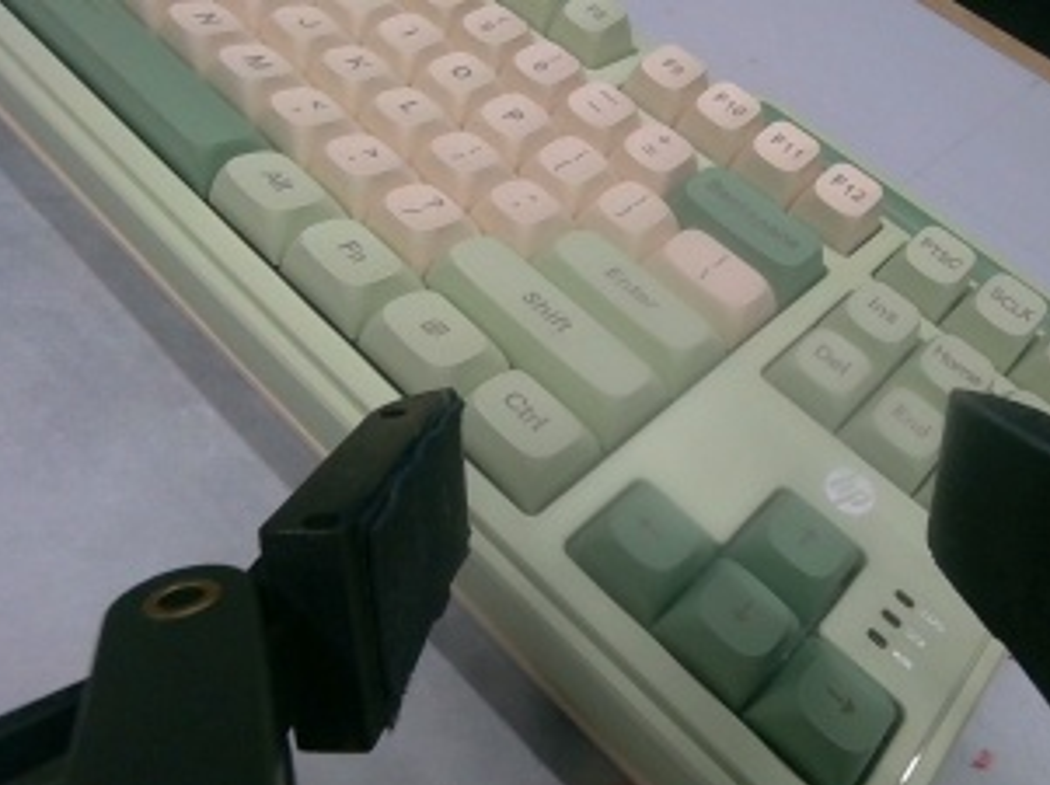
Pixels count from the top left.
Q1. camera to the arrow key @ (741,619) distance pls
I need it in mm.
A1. Roughly 116 mm.

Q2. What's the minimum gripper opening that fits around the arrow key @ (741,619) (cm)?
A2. Roughly 1.8 cm.

